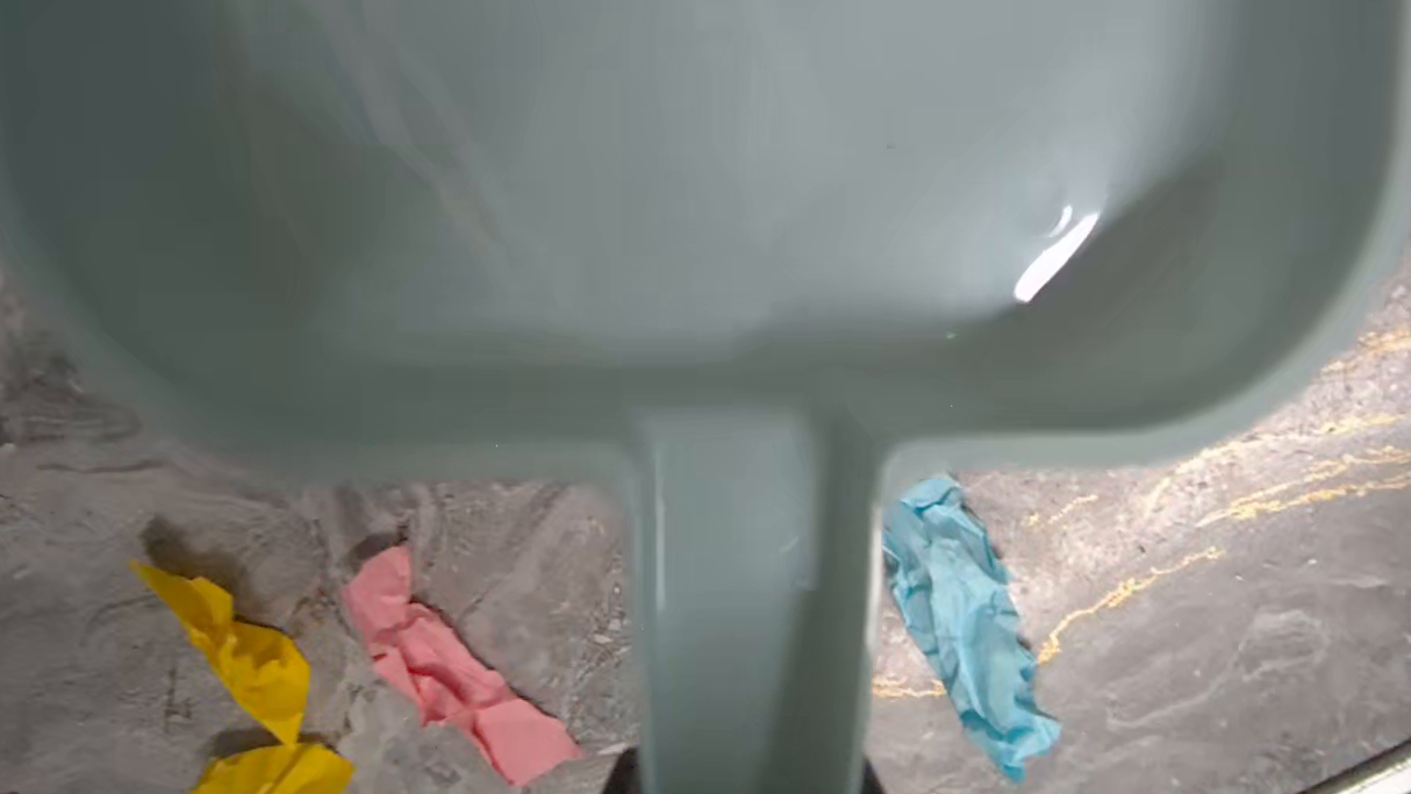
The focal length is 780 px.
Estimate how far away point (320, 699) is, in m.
0.300
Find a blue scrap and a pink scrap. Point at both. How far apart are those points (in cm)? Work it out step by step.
Blue scrap: pixel (952, 581), depth ≈ 23.6 cm
Pink scrap: pixel (417, 649), depth ≈ 28.3 cm
Offset in the image plane ≈ 18.5 cm
Depth offset = 28.3 − 23.6 = 4.7 cm
Distance = √(offset in the image plane² + depth offset²) = √(18.5² + 4.7²) = 19.1 cm
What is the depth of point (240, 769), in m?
0.291
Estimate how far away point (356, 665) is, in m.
0.296
